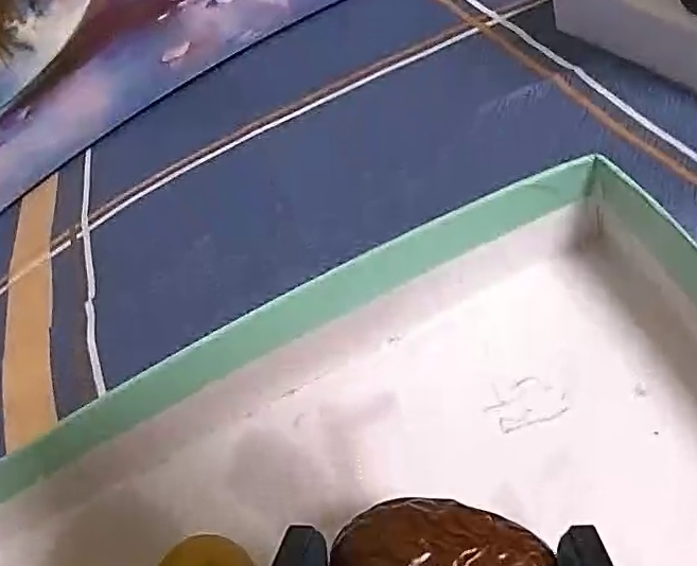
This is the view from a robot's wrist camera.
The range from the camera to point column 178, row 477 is 176 mm.
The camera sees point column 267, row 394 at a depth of 179 mm.
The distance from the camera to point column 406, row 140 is 234 mm.
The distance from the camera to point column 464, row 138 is 225 mm.
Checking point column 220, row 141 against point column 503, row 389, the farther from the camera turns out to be point column 220, row 141.
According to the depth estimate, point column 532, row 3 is 271 mm from the camera.
